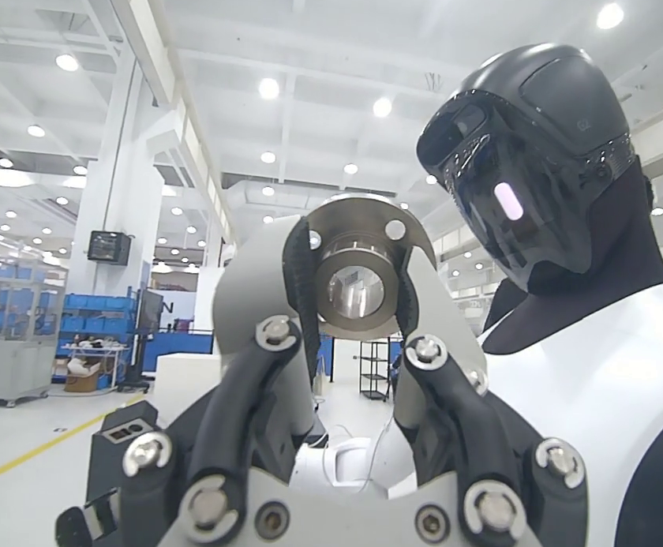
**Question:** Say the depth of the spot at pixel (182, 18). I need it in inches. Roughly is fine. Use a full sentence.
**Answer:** The estimated depth of the spot at pixel (182, 18) from the camera is 172 in.

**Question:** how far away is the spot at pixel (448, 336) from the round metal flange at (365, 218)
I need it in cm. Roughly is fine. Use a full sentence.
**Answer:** As the crow flies, the round metal flange at (365, 218) to the spot at pixel (448, 336) is 5 cm.

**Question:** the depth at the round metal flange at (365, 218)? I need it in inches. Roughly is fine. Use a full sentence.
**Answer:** From the viewpoint of this photo, the round metal flange at (365, 218) is 5 in away.

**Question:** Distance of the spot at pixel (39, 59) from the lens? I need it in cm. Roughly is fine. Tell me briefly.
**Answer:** The spot at pixel (39, 59) sits 491 cm from the camera.

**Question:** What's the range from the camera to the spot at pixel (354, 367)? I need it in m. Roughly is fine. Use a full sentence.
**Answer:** The z-distance from the camera to the spot at pixel (354, 367) is 7.53 m.

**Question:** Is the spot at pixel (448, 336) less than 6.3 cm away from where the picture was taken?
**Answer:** no

